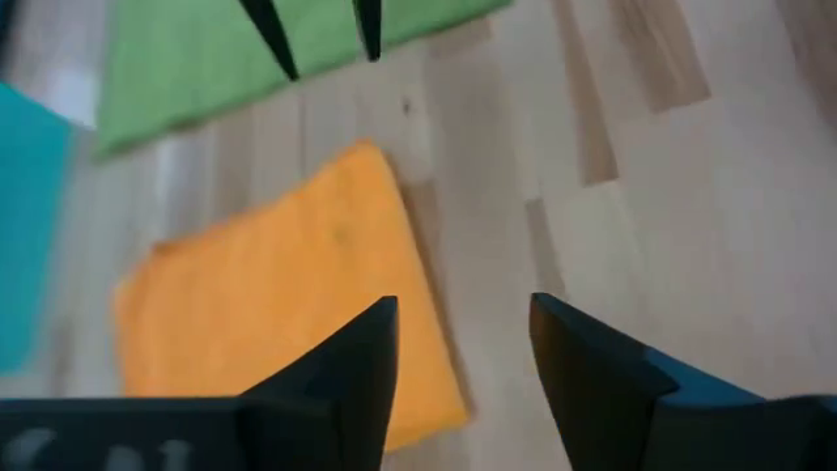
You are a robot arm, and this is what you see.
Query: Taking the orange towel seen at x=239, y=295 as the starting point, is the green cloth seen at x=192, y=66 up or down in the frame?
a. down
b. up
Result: b
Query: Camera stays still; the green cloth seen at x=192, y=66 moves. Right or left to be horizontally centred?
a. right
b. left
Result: a
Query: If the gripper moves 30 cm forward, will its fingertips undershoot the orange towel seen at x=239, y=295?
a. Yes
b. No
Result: b
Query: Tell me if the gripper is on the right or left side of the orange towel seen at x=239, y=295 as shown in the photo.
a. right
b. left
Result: a
